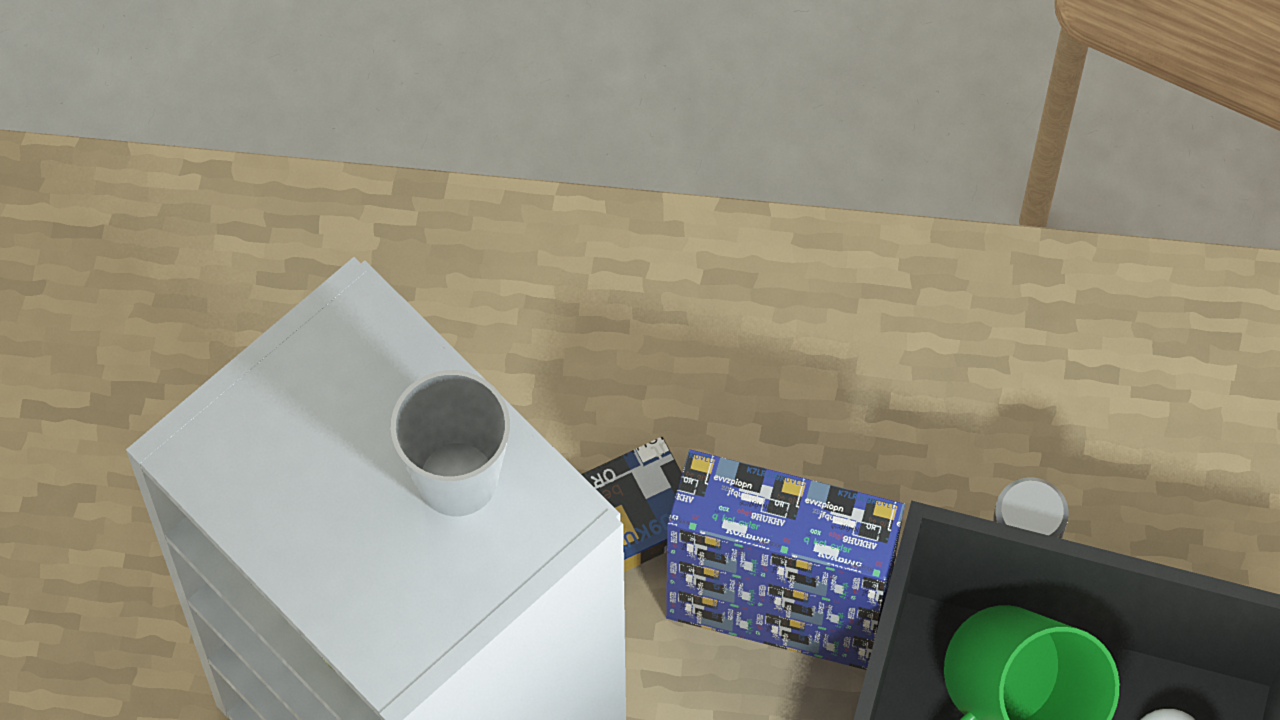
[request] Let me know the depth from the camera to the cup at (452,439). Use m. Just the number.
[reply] 2.3
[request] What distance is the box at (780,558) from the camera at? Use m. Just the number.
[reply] 2.7
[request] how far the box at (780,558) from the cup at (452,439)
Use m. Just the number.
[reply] 0.4
